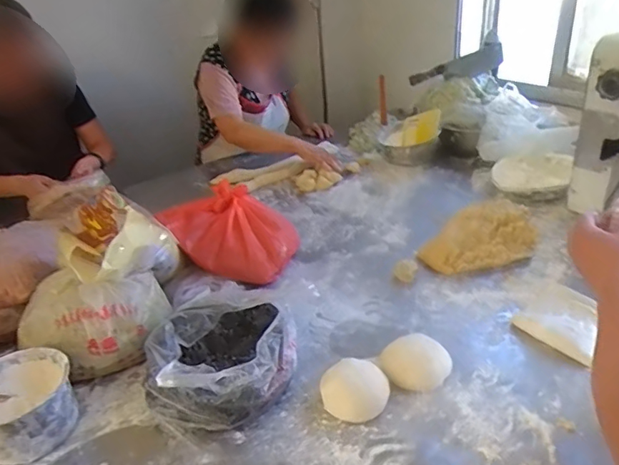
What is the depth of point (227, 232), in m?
1.090
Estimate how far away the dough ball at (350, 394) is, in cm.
77.1
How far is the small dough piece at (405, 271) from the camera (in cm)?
104.6
